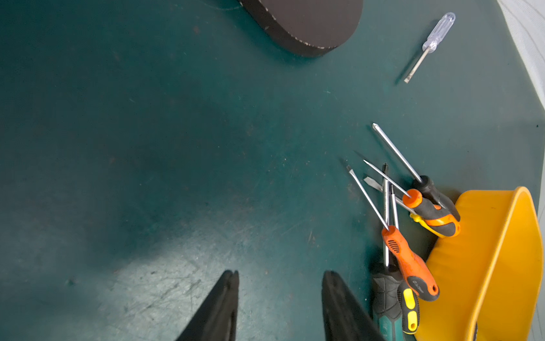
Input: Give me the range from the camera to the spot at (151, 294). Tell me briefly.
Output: About 6 in.
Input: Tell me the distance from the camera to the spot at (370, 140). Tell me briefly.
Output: 9 in.
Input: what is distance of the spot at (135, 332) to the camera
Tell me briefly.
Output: Looks like 5 in.
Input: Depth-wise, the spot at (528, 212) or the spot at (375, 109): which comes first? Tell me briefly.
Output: The nearer one is the spot at (375, 109).
